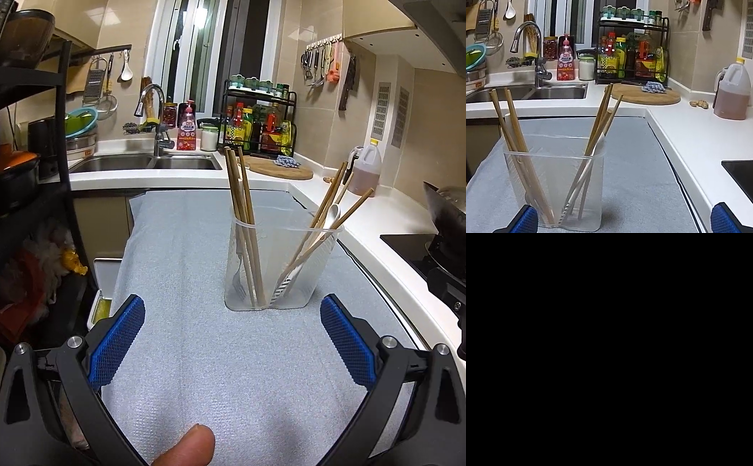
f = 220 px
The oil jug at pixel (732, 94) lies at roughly 71.5 centimetres from the camera.
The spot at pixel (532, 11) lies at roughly 123.4 centimetres from the camera.
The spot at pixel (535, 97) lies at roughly 105.8 centimetres from the camera.
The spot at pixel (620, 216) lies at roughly 35.2 centimetres from the camera.
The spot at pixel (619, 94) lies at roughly 88.2 centimetres from the camera.
